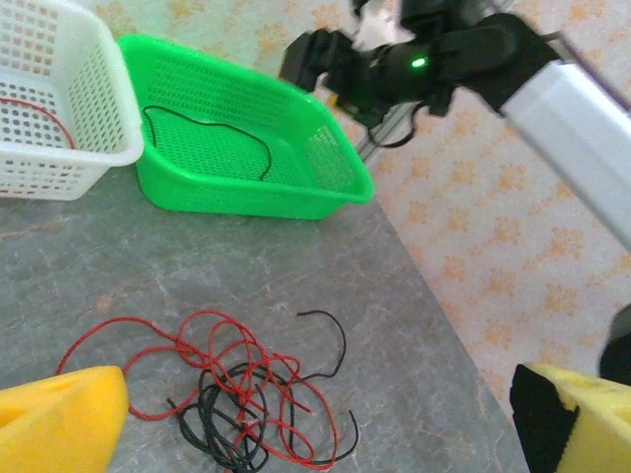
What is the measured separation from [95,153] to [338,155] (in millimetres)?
419

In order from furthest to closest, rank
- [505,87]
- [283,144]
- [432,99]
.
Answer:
[283,144], [432,99], [505,87]

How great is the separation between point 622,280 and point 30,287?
0.749 metres

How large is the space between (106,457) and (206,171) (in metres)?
0.515

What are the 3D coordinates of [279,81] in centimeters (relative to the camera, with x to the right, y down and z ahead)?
(-6.2, -26.7, 67.9)

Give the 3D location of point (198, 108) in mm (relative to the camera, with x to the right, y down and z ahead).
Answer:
(-187, -204, 627)

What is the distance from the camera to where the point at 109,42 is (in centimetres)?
45.6

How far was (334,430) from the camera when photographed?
42.9cm

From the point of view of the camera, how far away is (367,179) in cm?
64.6

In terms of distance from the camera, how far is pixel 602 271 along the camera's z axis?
60.0 centimetres

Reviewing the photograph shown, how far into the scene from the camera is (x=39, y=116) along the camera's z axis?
18.00 inches

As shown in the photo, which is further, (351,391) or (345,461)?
(351,391)

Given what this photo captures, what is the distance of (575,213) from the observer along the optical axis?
0.628 m

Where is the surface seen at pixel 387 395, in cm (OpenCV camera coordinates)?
(9.5, 20.9, 51.6)

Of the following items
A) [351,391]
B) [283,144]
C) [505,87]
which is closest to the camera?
[505,87]

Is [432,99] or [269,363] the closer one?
[432,99]

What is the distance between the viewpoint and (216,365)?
0.405 meters

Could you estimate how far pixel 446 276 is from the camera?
2.583 feet

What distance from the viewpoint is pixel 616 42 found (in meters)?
0.594

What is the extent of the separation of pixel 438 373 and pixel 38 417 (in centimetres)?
61.5

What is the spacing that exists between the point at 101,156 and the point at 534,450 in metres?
0.373

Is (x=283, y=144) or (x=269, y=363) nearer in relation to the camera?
(x=269, y=363)

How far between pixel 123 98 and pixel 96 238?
0.150 m
